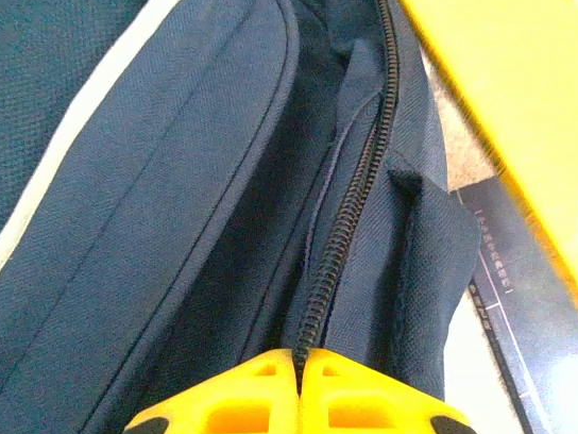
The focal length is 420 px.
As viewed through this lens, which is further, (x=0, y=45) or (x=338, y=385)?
(x=0, y=45)

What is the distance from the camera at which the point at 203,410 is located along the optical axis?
6.7 cm

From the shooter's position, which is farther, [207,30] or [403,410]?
[207,30]

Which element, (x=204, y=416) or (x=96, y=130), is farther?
(x=96, y=130)

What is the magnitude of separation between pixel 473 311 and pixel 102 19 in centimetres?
23.0

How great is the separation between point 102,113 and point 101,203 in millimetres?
33

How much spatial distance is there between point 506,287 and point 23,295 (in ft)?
0.757

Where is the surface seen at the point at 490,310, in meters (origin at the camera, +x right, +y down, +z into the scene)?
(0.111, 0.051, 0.229)

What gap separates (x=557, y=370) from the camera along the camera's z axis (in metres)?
0.233

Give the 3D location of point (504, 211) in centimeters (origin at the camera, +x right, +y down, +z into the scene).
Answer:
(12.4, -0.3, 23.8)

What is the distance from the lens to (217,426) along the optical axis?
0.071 m

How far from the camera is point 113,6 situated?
0.529 ft

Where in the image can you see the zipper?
(344, 228)

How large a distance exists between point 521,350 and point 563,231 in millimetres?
126

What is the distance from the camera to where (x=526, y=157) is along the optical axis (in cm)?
13.7

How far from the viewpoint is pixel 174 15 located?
16.6cm

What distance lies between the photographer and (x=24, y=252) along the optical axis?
0.468ft

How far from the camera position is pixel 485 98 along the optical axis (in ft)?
0.460

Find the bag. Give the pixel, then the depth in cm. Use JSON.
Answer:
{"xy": [137, 174], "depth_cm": 15.9}
